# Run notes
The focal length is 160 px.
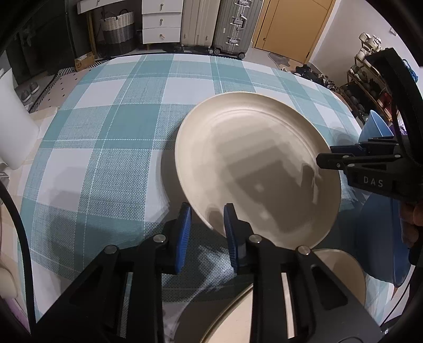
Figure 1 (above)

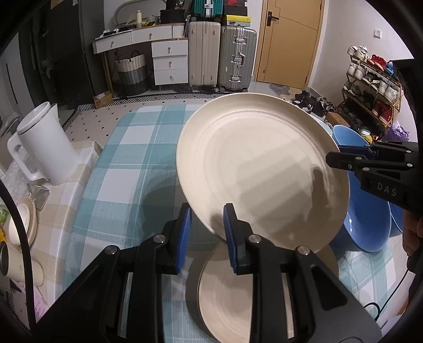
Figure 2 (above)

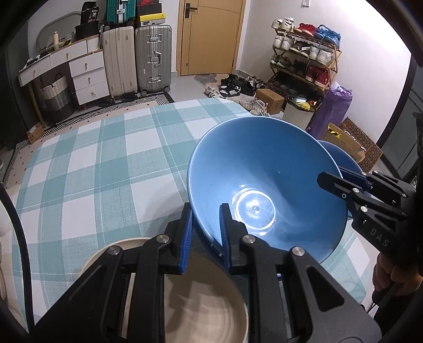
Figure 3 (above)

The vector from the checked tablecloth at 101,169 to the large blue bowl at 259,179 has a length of 13.6 in.
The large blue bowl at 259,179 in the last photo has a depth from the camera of 9.4 in.
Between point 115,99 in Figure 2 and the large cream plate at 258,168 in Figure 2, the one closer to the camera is the large cream plate at 258,168 in Figure 2.
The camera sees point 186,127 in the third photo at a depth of 18.1 in.
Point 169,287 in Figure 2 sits 7.6 in from the camera.
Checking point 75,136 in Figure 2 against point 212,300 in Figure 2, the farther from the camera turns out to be point 75,136 in Figure 2.
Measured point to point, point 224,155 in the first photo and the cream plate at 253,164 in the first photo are 1.5 in apart.
